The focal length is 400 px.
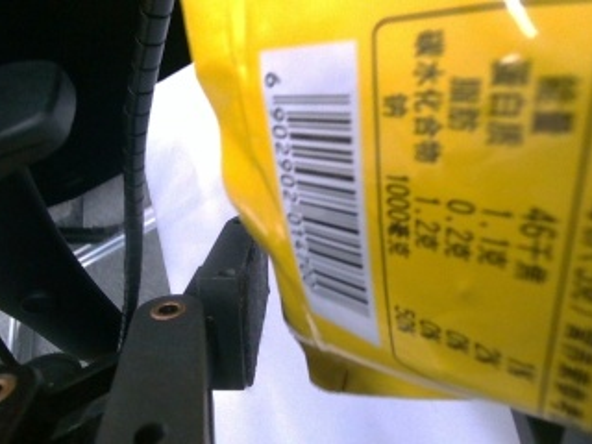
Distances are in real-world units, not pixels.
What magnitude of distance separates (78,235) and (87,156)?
10.34 inches

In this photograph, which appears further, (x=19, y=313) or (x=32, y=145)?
(x=19, y=313)

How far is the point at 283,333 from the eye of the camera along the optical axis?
185 mm

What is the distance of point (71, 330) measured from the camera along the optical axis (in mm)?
335

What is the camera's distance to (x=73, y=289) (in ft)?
1.05

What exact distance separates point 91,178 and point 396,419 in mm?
1316

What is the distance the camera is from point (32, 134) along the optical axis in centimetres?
20.2

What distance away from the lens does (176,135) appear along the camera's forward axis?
298 millimetres

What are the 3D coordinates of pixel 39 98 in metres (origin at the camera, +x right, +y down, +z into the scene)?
(-0.133, -0.064, 0.213)

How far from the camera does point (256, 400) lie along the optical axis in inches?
6.77

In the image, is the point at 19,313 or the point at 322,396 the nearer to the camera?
the point at 322,396

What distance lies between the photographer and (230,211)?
0.784 ft

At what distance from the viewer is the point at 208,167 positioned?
10.52 inches

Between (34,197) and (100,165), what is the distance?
41.78 inches

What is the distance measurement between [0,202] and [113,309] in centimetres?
13.9

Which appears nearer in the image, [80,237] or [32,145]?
[32,145]

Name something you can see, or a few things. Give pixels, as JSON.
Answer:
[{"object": "barcode", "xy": [328, 185]}]

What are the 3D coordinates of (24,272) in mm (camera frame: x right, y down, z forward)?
(-192, 36, 292)
